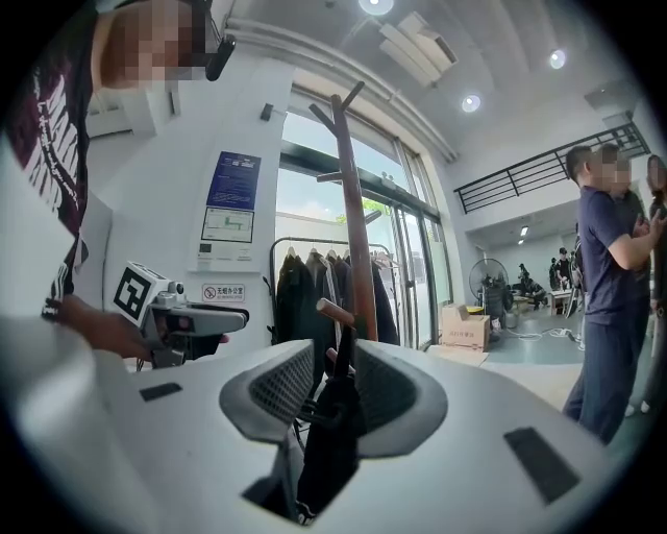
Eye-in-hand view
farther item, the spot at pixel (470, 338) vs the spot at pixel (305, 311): the spot at pixel (470, 338)
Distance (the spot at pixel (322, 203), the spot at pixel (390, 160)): 7.4 feet
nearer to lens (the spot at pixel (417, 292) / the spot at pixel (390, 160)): the spot at pixel (417, 292)
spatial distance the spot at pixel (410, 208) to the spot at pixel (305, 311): 8.5 feet
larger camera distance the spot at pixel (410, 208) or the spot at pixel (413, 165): the spot at pixel (413, 165)
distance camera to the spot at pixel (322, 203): 5.4 feet
